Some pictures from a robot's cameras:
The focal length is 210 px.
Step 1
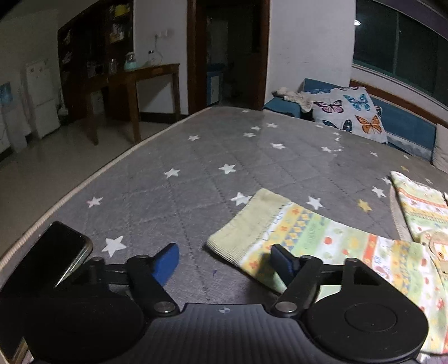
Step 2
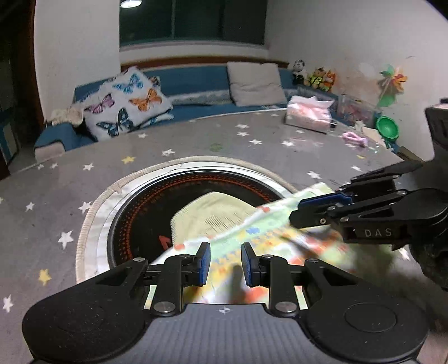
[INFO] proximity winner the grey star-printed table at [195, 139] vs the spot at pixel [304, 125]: The grey star-printed table at [195, 139].
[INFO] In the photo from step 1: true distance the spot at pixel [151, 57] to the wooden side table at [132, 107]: 3 feet.
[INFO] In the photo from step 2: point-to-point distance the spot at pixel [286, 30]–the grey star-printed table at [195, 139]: 9 feet.
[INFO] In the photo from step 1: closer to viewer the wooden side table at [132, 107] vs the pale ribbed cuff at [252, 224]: The pale ribbed cuff.
